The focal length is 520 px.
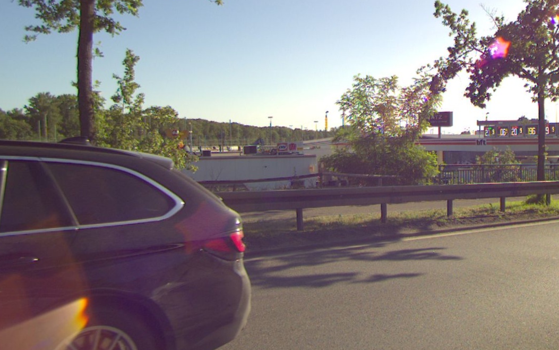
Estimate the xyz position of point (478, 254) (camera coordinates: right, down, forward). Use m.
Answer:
(2.95, 1.14, 7.57)

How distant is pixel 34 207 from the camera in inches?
121

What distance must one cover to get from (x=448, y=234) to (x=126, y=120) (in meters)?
7.38

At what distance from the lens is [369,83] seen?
15761 mm

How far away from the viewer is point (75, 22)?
7.66 m

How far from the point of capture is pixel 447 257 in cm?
733

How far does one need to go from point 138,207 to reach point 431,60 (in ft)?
40.6

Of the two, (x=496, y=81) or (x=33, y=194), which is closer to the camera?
(x=33, y=194)

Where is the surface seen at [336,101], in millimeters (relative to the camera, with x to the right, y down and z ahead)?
(1875, -2291, 16823)

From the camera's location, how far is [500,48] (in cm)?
1447

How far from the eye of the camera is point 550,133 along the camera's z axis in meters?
32.1

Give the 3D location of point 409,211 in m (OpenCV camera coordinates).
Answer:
(2.88, 0.78, 11.39)

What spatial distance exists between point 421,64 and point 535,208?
4.84 metres

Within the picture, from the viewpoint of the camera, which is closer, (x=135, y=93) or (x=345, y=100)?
(x=135, y=93)

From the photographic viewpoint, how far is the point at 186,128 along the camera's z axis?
3692cm

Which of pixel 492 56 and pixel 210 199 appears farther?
pixel 492 56

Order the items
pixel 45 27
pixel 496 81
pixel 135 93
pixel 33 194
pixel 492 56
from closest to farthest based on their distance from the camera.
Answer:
pixel 33 194
pixel 45 27
pixel 135 93
pixel 492 56
pixel 496 81

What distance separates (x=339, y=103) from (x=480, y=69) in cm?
464

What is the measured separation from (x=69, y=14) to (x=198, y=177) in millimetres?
5922

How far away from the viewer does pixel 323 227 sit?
373cm

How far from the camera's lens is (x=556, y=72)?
13.3 metres

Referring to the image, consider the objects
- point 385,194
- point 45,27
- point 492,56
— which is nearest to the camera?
point 45,27

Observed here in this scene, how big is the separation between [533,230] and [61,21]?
30.0 feet
